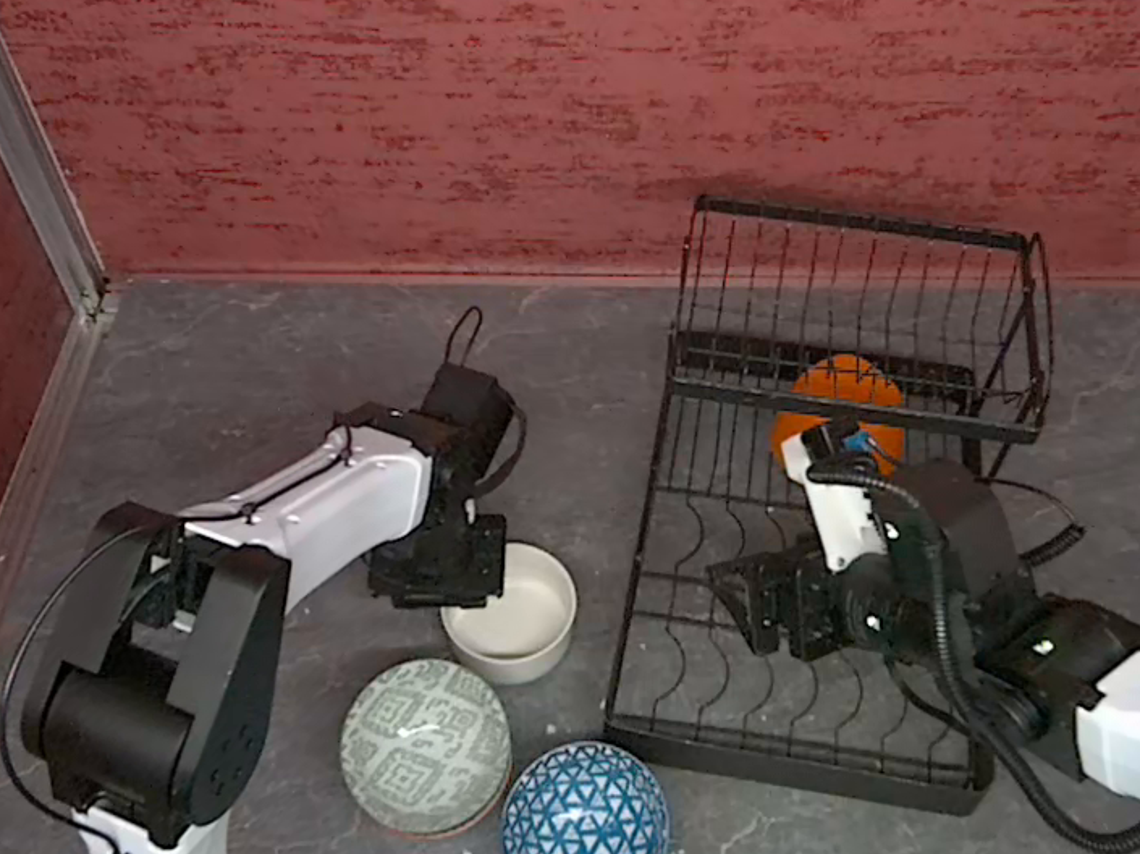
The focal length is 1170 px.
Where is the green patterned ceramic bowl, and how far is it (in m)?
(429, 746), 0.870 m
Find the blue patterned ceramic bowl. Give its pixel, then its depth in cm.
(586, 828), 84.5 cm
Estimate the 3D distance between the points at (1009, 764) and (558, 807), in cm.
36.8
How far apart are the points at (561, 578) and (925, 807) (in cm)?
32.9
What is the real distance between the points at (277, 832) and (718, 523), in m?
0.436
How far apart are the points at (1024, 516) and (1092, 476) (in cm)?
9.2
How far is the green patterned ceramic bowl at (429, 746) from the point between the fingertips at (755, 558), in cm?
28.0
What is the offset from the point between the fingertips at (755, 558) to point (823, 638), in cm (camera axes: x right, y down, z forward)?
3.1, 3.7, -9.3
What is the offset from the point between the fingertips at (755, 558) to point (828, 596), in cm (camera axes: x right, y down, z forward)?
3.2, 0.9, -10.0
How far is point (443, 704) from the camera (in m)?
0.873
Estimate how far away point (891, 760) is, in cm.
89.2
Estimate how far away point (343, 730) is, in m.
0.826
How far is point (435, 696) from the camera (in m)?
0.873
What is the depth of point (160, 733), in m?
0.512
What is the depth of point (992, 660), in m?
0.635
